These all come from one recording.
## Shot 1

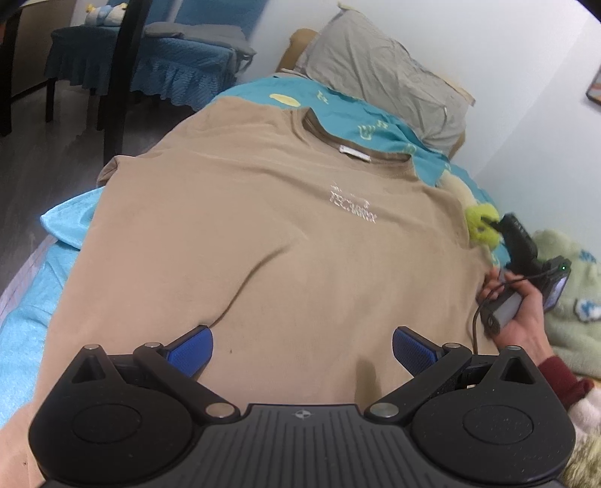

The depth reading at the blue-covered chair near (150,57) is 604 mm.
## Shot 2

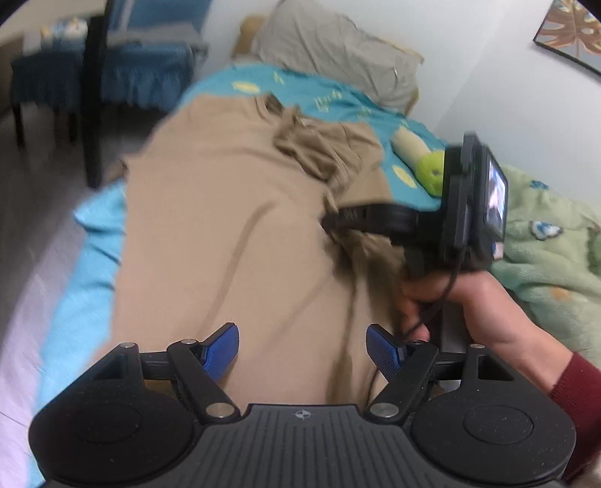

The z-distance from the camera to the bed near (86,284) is 183 mm.
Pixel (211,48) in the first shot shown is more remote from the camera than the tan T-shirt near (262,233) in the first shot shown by 426 mm.
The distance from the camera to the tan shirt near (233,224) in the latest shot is 252 mm.
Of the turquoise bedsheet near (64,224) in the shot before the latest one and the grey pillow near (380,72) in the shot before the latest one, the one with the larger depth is the grey pillow.
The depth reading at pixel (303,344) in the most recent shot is 207 mm.
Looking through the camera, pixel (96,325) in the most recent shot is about 165 mm away.
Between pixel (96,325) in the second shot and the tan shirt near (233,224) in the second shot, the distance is 150 mm.
